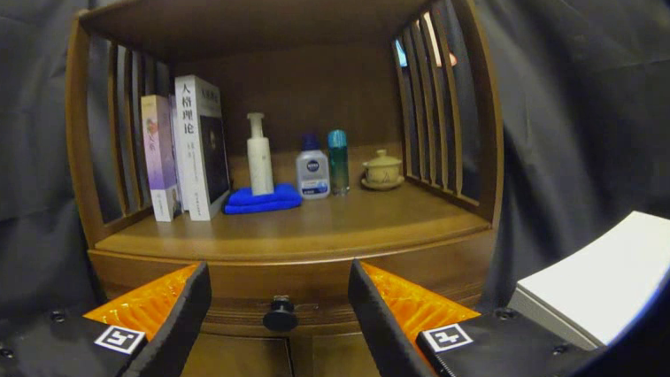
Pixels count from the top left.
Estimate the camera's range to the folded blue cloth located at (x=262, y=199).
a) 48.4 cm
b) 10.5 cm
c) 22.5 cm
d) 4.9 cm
a
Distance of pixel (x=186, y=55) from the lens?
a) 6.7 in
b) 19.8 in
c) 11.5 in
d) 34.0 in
b
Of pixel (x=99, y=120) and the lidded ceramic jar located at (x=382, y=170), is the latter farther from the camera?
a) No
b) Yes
a
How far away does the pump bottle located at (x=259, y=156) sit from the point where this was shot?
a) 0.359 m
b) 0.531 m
b
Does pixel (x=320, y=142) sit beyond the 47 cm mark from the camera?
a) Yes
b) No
a
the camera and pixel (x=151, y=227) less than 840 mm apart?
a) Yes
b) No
a
